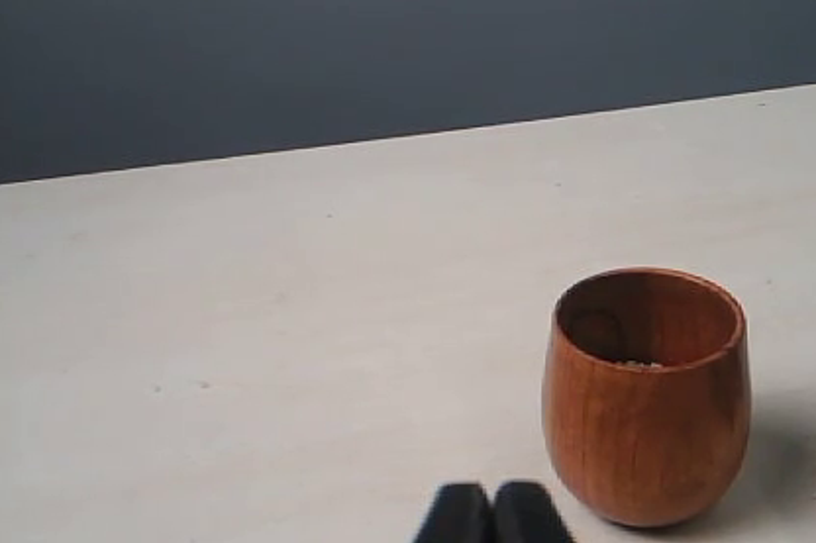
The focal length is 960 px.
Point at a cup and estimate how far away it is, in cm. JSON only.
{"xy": [646, 371], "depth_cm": 31.1}
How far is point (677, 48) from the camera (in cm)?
98.2
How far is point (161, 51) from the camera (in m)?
0.90
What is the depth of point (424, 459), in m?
0.40
